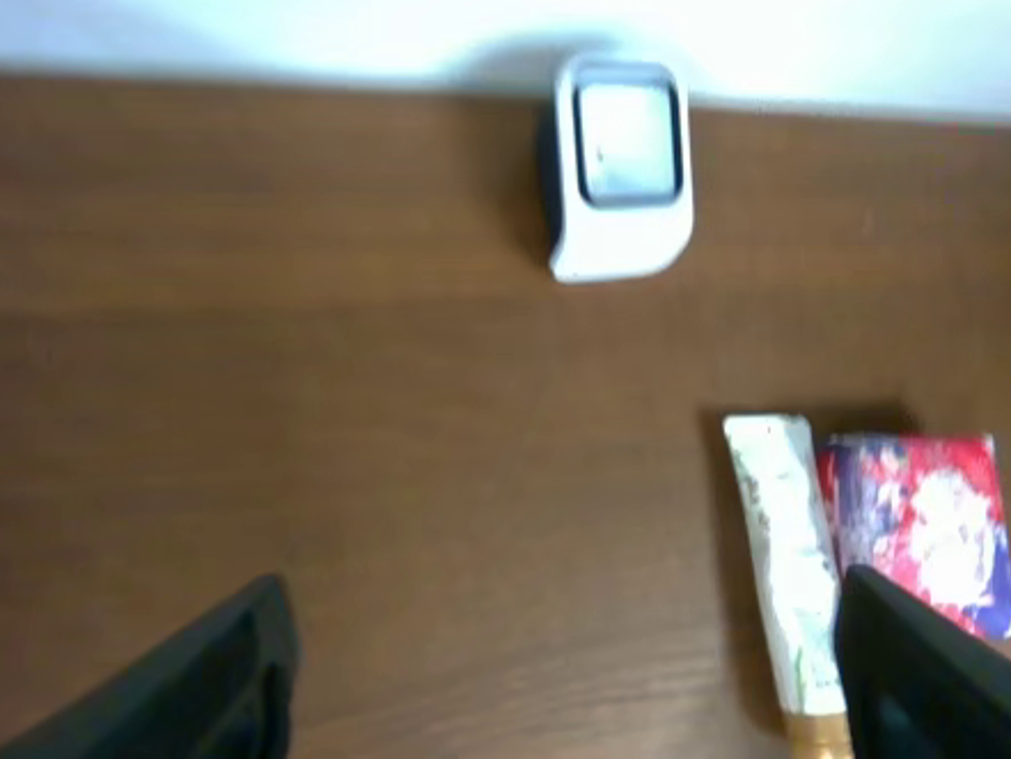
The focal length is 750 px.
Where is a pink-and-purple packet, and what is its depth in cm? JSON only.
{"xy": [913, 494], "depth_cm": 48.5}
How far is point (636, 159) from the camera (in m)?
0.470
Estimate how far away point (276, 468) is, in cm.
43.0
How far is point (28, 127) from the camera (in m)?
0.434
